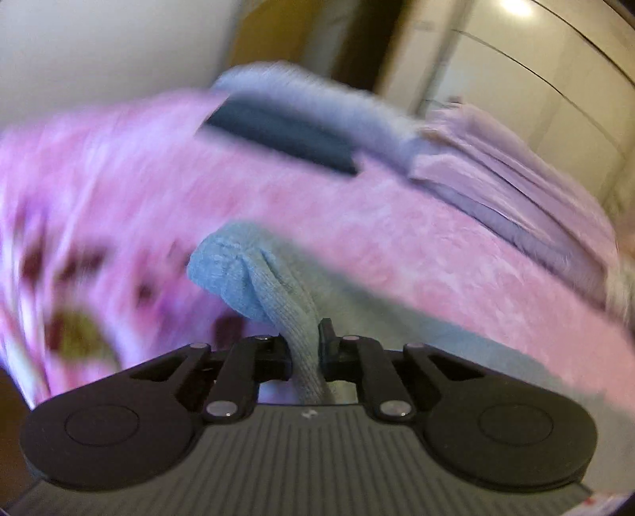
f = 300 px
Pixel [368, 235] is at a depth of 428 mm.
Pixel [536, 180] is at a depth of 576 mm.
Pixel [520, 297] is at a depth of 457 mm.
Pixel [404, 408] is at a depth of 64 mm.
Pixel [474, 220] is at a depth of 661 mm.
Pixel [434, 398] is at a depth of 71 mm.
